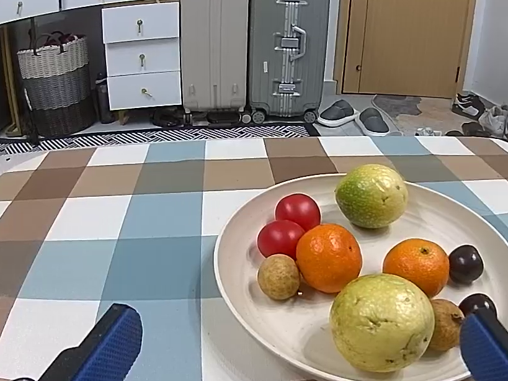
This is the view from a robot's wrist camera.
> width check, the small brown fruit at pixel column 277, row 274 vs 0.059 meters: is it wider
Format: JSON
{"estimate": false}
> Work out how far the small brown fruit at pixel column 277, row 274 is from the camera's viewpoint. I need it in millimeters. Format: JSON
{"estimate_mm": 243}
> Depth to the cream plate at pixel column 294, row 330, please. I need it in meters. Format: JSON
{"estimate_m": 0.23}
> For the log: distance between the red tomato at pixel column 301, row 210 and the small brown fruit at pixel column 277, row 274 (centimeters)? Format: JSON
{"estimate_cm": 7}
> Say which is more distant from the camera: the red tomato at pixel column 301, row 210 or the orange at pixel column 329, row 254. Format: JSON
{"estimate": "red tomato"}
